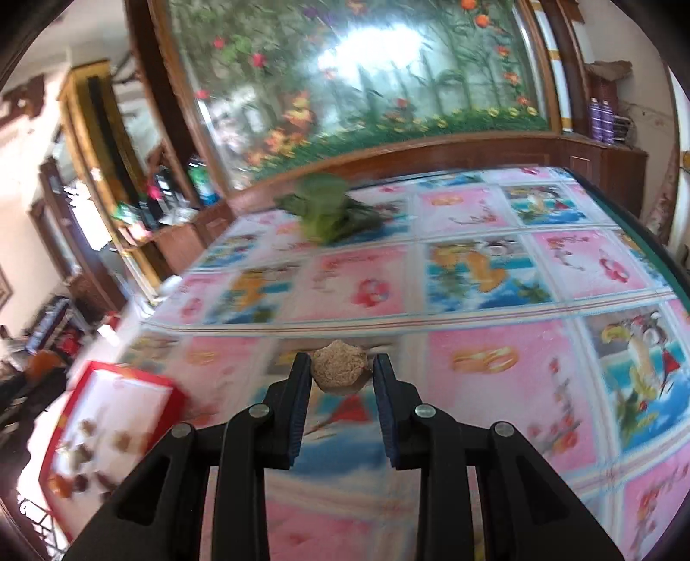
### Let me know the depth of point <327, 450>. Give it in cm.
Approximately 15.6 cm

### Tell me the distance from the viewpoint to point <524, 146>. Give it in cm.
Approximately 85.6 cm

### Give me the range from the camera to point <155, 173>. Give it in cm.
Approximately 137.3 cm

### How much more remote from the camera is point <484, 171> than point <558, 373>? Give it in cm.
Approximately 28.0 cm

### Distance of point <187, 464> from the lens? Give it in cm.
Approximately 5.2 cm

